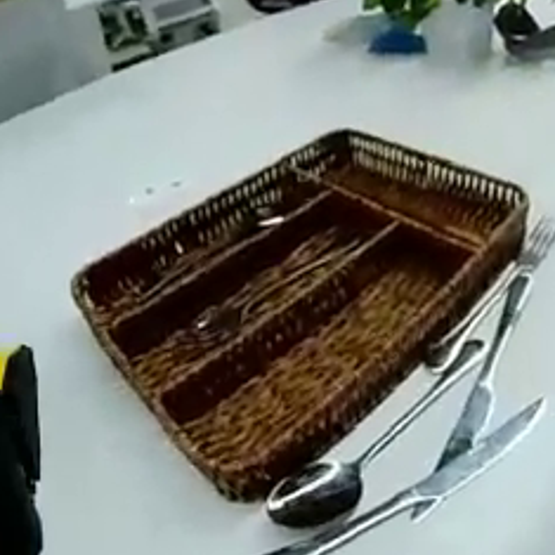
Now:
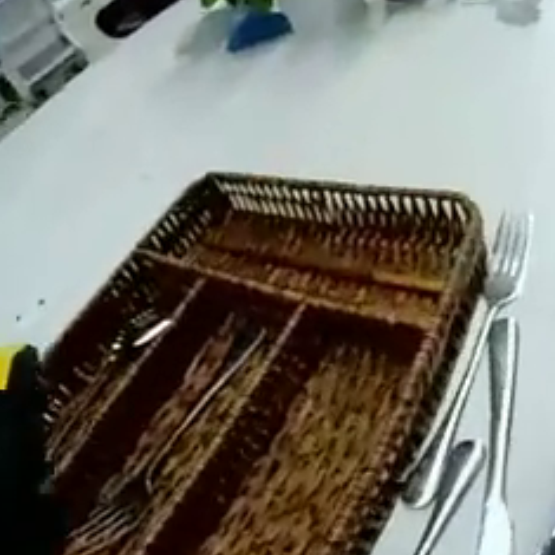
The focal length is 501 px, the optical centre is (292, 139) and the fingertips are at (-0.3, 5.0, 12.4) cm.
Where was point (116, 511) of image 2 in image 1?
[213, 326]
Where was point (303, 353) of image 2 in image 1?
[385, 257]
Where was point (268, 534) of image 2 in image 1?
[324, 363]
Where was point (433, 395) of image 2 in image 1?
[465, 302]
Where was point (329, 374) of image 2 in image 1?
[398, 276]
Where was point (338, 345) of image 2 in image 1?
[409, 261]
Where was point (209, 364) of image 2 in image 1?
[312, 250]
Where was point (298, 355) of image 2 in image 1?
[381, 257]
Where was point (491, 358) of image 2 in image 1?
[508, 297]
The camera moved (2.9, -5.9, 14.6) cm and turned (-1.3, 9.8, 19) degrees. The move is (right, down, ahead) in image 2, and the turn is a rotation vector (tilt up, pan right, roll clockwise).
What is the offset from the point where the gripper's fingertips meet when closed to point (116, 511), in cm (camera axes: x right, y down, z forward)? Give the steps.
Same point in image 1: (213, 326)
Lens distortion: too large to triangulate
Depth ≈ 23.4 cm
Right of the camera ≈ -11.0 cm
Down from the camera ≈ 23.2 cm
From the fingertips = (right, down, depth) − fingertips = (-11.0, 23.2, 23.4) − (-0.3, 5.0, 12.4) = (-10.7, 18.2, 11.0) cm
Is that point where the fingertips would close? no
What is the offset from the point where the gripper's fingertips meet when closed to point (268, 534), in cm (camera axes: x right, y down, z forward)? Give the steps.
Same point in image 1: (324, 363)
Lens distortion: too large to triangulate
Depth ≈ 20.4 cm
Right of the camera ≈ -1.3 cm
Down from the camera ≈ 20.9 cm
From the fingertips = (right, down, depth) − fingertips = (-1.3, 20.9, 20.4) − (-0.3, 5.0, 12.4) = (-1.0, 15.9, 8.0) cm
Is that point where the fingertips would close? no
